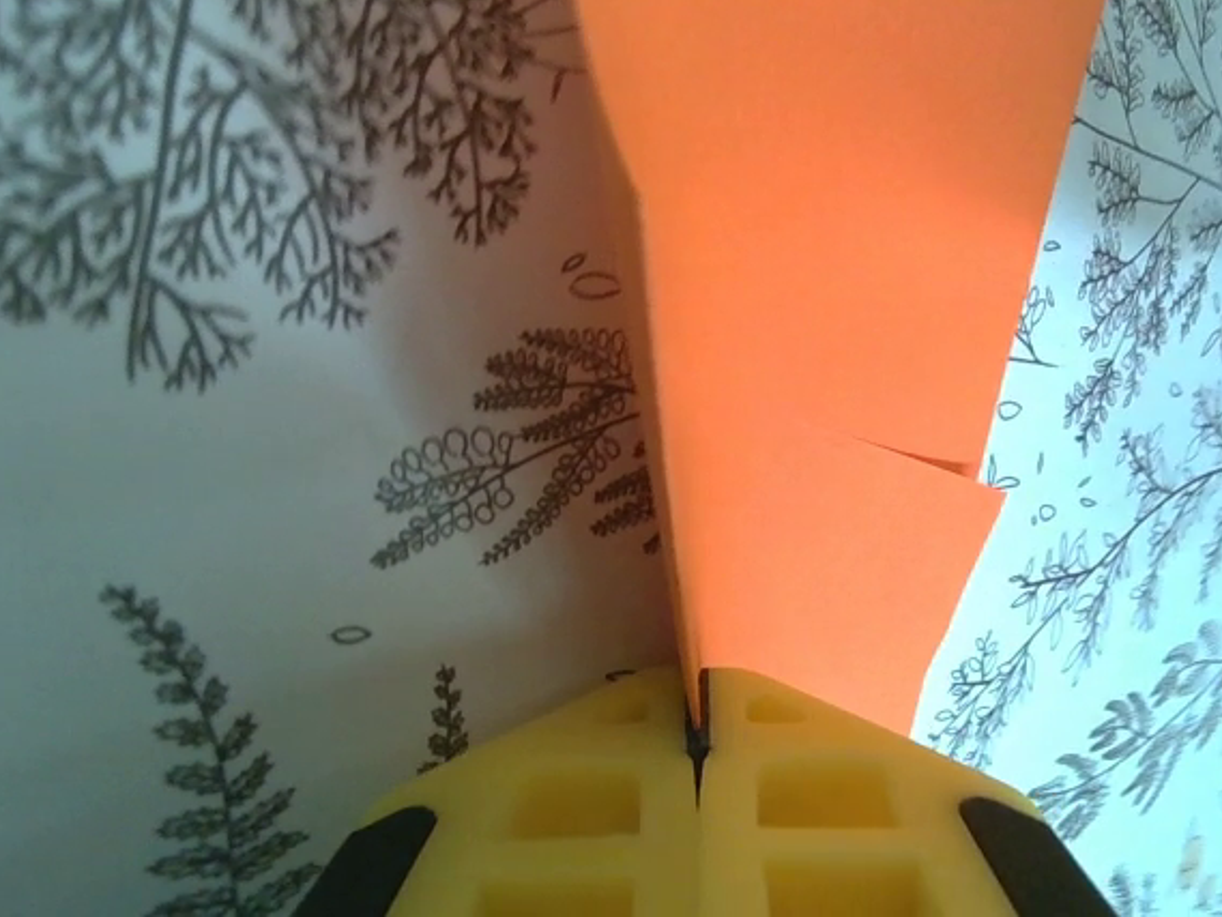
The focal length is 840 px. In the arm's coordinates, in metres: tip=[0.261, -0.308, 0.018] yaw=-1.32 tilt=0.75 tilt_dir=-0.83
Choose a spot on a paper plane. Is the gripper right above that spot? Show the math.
Paper plane: pixel (849, 316)
Going straight down, the gripper lands at: (676, 696)
Gap right in the picture ≈ 0.025 m
Gap up in the picture ≈ 0.043 m
Picture right, in the arm's axes = (cos(yaw), sin(yaw)) = (cos(-1.32), sin(-1.32)) = (0.248, -0.969)
Picture up, in the arm's axes = (-sin(yaw), cos(yaw)) = (0.969, 0.248)
Move = gap right · picture right + gap up · picture up = 0.025 · (0.248, -0.969) + 0.043 · (0.969, 0.248) = (0.048, -0.014) m
Goal = tip + move = (0.261, -0.308) + (0.048, -0.014) = (0.309, -0.322) m
Distance to move = √(0.048² + (-0.014)²) = 0.050 m
Lined up (within 0.02 m)? 0.050 ≥ 0.02, so no
